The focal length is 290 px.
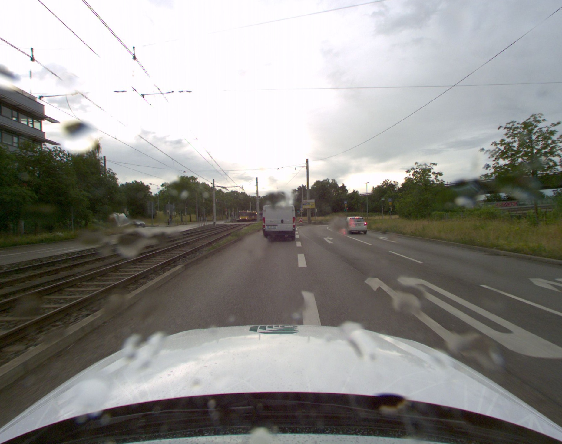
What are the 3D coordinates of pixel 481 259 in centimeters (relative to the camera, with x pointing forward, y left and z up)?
(1016, -668, -123)

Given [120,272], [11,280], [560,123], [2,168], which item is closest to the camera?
[11,280]

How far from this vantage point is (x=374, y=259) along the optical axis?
10.4 m

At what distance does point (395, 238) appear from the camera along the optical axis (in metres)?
19.0

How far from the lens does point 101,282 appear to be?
763 centimetres

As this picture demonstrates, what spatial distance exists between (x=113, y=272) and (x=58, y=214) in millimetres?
27990

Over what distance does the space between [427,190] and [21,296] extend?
27338mm

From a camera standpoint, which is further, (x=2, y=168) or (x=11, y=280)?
(x=2, y=168)

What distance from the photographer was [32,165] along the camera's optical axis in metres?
29.1

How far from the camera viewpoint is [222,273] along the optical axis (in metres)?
7.96

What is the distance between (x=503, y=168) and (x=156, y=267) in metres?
18.5

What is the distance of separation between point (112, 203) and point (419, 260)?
3982 cm

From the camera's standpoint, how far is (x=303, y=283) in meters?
6.71

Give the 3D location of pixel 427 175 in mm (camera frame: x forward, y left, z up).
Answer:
(24879, -12145, 3845)

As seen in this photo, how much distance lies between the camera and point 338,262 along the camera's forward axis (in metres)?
9.68

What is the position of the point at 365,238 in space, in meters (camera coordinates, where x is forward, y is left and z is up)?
(20.51, -5.73, -1.08)

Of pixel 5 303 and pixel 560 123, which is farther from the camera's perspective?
pixel 560 123

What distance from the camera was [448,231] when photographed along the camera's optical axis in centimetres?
1769

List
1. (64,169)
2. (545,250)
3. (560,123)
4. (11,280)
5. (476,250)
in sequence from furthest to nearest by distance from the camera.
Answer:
1. (64,169)
2. (560,123)
3. (476,250)
4. (545,250)
5. (11,280)

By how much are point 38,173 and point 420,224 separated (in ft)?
119

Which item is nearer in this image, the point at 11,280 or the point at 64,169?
the point at 11,280

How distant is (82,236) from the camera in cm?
3020

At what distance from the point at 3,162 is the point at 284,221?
24926mm
